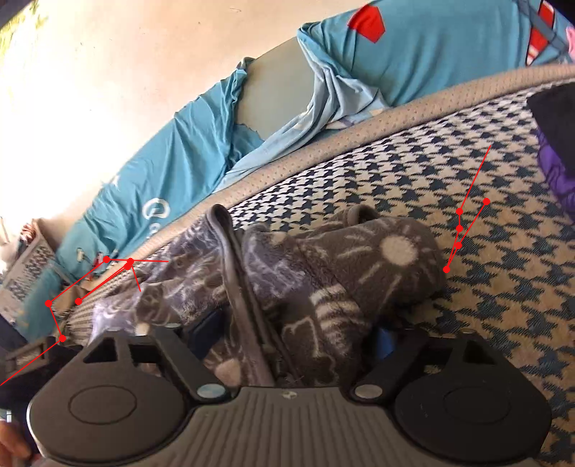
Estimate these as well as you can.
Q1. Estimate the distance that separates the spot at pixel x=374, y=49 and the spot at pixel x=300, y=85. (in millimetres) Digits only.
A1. 114

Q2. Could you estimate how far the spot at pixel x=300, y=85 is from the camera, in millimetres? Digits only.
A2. 312

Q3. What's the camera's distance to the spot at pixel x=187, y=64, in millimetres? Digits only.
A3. 378

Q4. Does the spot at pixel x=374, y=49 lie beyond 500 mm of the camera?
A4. no

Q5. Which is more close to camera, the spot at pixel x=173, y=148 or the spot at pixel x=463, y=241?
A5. spot at pixel x=463, y=241

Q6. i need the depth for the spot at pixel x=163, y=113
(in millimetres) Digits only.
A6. 444

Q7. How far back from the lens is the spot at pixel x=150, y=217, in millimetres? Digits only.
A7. 480

